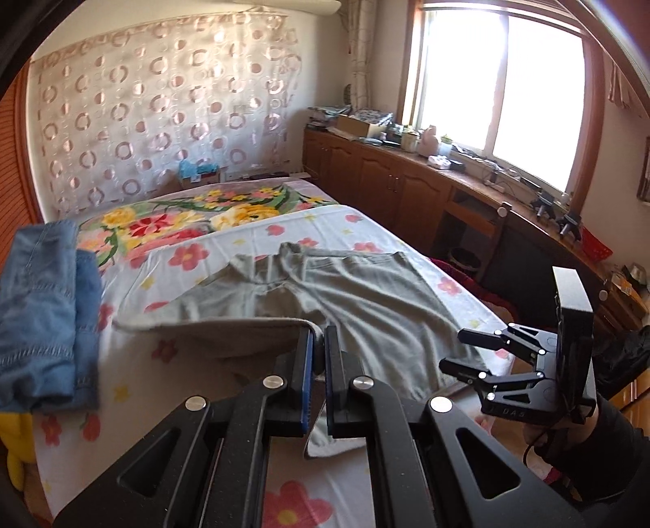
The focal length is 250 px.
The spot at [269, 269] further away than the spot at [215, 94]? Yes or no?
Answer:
No.
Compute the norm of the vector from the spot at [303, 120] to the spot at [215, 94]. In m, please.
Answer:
0.88 m.
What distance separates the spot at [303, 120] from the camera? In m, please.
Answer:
2.08 m.
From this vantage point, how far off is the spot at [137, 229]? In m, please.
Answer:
0.96 m.
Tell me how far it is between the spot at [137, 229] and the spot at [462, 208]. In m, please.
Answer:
1.71 m.
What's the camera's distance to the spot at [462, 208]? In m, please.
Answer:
1.23 m.
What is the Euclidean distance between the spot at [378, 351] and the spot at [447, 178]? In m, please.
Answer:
1.34 m.
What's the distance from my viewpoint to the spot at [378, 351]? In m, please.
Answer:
0.29 m.
